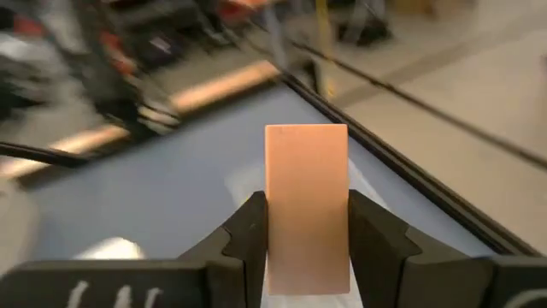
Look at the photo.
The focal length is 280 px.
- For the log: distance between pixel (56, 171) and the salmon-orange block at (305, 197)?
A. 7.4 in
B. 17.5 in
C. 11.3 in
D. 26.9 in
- D
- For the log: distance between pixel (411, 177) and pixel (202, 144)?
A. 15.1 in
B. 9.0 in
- A
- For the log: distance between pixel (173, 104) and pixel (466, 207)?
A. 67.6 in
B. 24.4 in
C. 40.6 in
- B
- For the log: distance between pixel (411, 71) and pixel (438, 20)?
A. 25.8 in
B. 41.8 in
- B
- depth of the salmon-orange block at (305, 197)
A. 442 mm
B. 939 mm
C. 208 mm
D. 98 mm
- D
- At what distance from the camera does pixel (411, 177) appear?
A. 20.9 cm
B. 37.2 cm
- B
